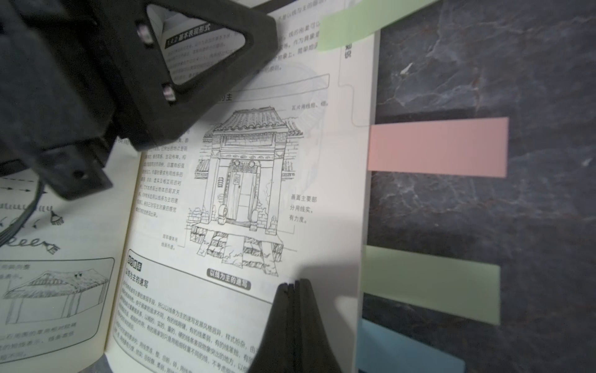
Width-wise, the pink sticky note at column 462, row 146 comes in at 20 mm.
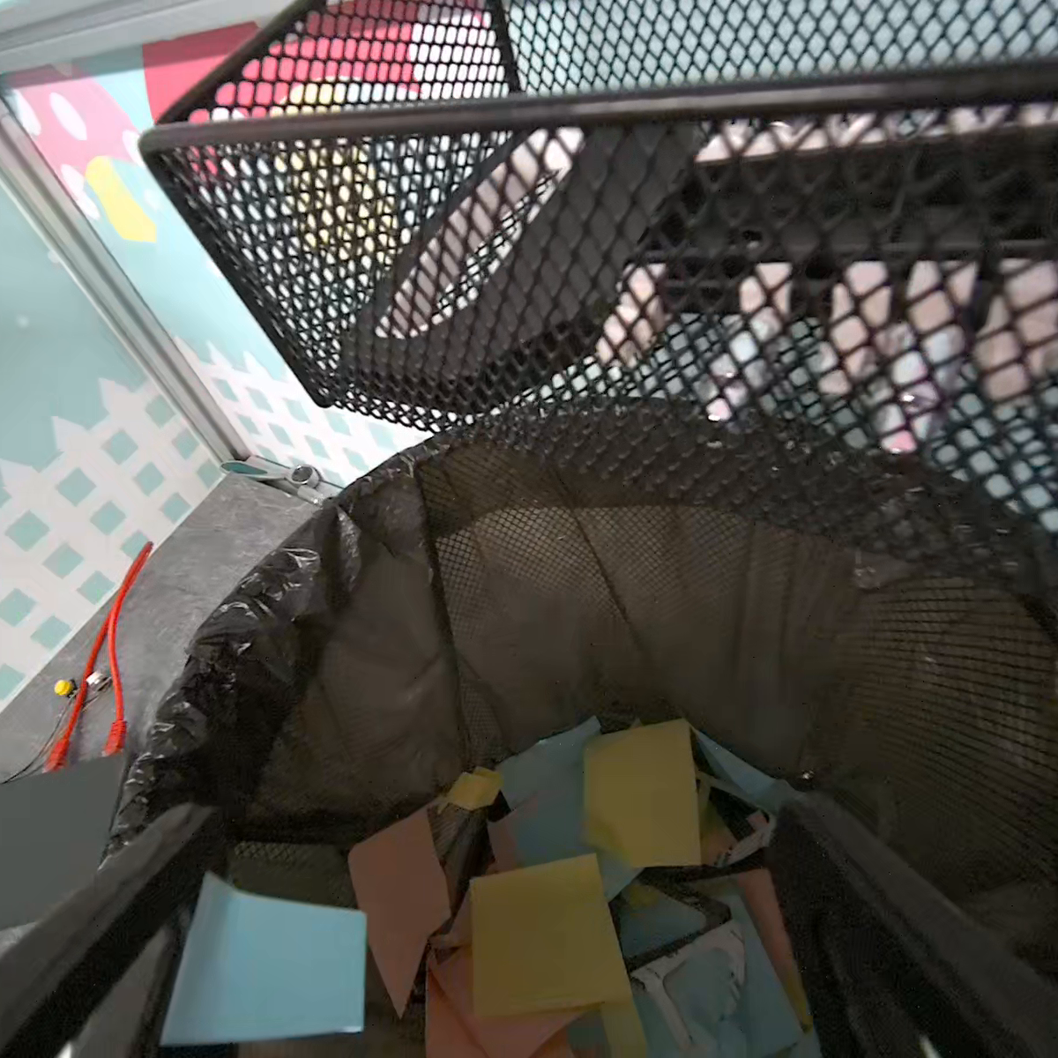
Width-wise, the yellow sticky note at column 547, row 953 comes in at 76 mm.
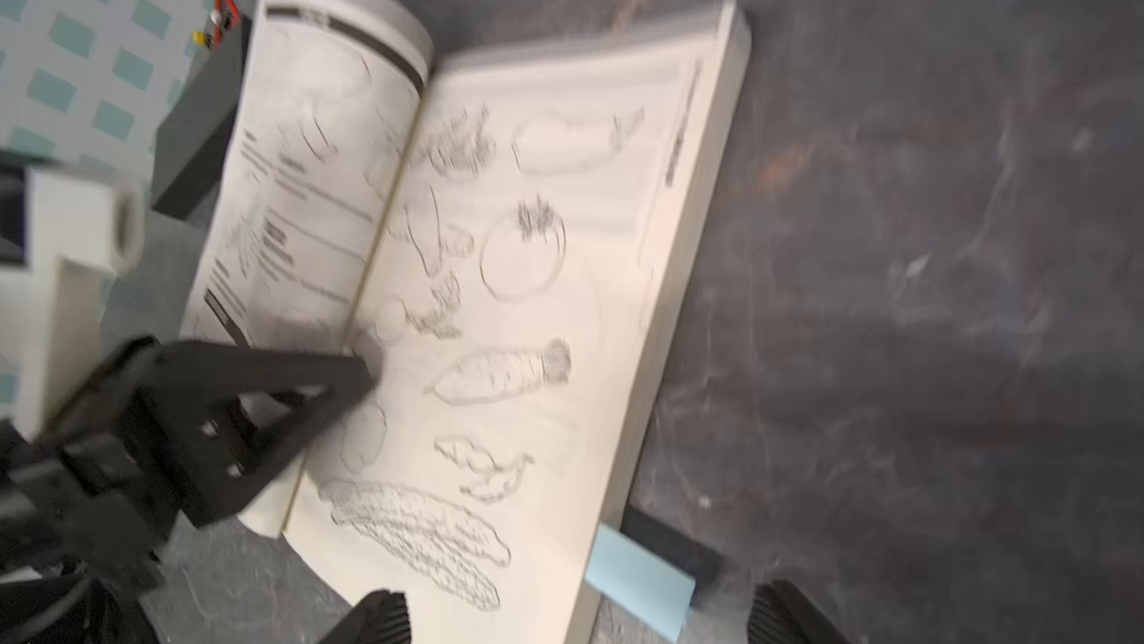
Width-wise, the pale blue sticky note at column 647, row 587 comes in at 21 mm.
